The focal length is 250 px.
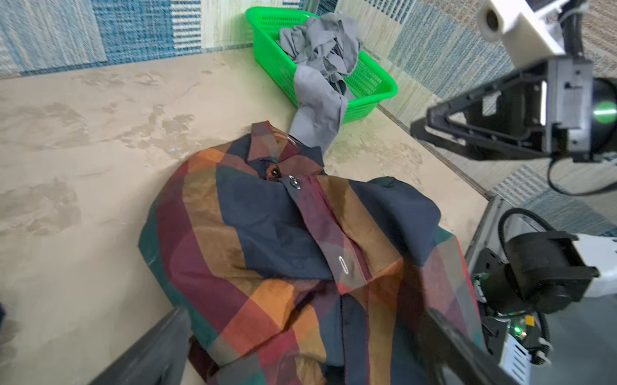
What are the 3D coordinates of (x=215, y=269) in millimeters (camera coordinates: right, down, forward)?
(-85, 65, 232)

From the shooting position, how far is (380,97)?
21.76 inches

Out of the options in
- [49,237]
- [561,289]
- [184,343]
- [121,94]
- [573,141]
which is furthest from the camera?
[121,94]

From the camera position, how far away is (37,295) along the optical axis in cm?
26.0

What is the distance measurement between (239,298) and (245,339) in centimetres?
3.1

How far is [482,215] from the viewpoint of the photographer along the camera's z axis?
590mm

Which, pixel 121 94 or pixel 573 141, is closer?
pixel 573 141

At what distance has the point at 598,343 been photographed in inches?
18.63

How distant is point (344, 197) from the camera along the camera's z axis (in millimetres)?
271

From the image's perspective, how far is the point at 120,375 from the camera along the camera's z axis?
0.06 meters

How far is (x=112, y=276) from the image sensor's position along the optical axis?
0.29 meters

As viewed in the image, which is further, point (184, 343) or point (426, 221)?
point (426, 221)

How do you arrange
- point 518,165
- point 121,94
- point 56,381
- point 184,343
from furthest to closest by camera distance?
point 518,165, point 121,94, point 56,381, point 184,343

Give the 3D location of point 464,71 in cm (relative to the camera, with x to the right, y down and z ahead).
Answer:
(36.4, -26.7, 58.4)

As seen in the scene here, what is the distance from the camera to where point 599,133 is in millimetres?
198

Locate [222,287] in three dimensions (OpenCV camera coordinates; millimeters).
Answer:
(-77, 78, 226)

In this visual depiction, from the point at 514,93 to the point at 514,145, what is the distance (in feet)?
0.12

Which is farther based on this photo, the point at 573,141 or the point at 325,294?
the point at 325,294

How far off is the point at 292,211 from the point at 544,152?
8.54 inches

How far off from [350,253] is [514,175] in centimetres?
58.1

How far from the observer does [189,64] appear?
55.8 centimetres

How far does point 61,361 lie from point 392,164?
1.934 ft

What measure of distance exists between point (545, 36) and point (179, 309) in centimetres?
30.3
